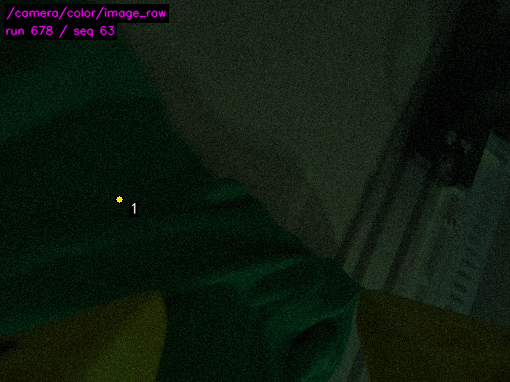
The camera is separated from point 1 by 0.172 metres.
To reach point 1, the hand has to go left.
